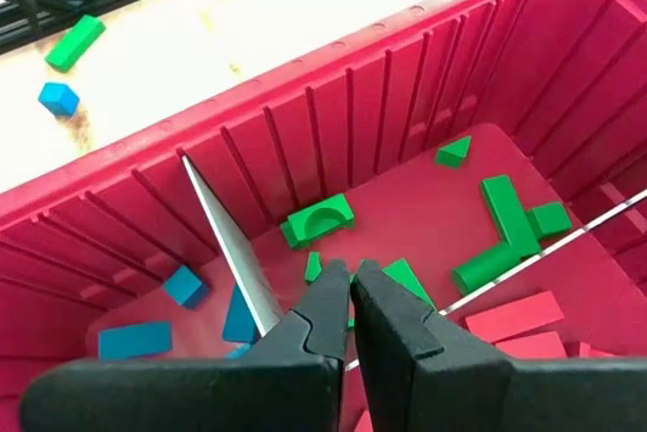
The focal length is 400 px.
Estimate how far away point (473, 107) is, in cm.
42.5
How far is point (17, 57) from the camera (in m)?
0.560
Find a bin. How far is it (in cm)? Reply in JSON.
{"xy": [557, 74], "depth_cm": 35.1}
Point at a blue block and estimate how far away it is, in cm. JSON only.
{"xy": [141, 340], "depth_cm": 39.0}
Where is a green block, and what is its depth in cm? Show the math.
Pixel: (76, 41)
Opposite edges: (54, 66), (97, 18)
Span in the image = sqrt((97 - 54)**2 + (66 - 18)**2) = 64 px
Actual span ~ 9.4 cm
Depth = focal length * actual span / span in the image = 400 * 9.4 / 64 = 58.8 cm
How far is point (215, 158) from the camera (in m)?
0.284
